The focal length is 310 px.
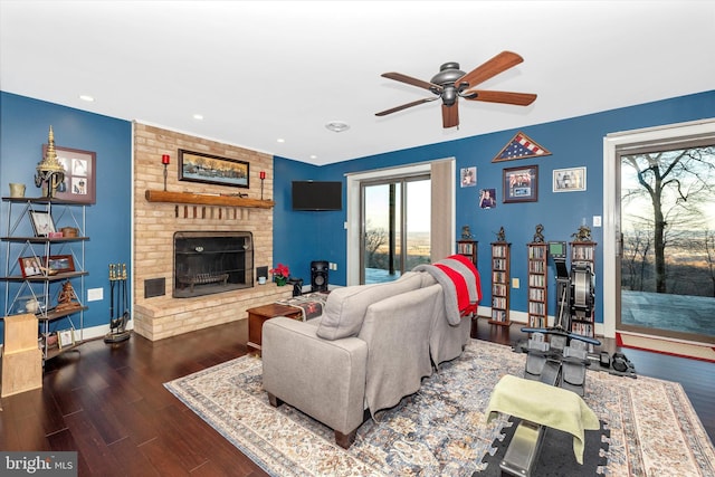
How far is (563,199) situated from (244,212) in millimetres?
4673

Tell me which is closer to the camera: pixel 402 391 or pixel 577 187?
pixel 402 391

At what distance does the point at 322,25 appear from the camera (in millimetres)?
2133

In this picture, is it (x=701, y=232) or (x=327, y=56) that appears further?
(x=701, y=232)

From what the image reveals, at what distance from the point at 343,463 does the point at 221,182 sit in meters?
4.30

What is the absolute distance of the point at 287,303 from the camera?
10.9ft

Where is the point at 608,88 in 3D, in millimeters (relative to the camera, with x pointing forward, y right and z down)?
(3113, 2494, -1489)

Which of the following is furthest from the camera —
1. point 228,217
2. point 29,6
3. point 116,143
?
point 228,217

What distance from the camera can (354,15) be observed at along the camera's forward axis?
2023 millimetres

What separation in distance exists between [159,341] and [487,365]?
11.6 ft

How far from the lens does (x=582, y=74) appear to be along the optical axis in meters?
2.82

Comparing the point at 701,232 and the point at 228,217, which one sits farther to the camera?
the point at 228,217

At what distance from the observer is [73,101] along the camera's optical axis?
11.0 ft

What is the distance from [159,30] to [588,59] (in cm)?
330

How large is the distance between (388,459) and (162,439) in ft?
4.53

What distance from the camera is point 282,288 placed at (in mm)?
5121

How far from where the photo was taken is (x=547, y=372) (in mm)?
2449

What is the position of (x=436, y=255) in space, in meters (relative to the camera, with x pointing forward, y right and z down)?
(5.06, 1.27, 0.27)

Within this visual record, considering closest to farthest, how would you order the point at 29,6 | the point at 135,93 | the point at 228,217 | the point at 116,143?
1. the point at 29,6
2. the point at 135,93
3. the point at 116,143
4. the point at 228,217

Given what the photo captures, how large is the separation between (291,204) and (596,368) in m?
5.12

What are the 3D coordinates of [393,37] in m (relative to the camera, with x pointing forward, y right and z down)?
(2.27, 0.26, -1.46)

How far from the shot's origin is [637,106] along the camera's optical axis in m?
3.56

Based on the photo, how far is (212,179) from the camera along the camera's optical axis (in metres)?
4.76
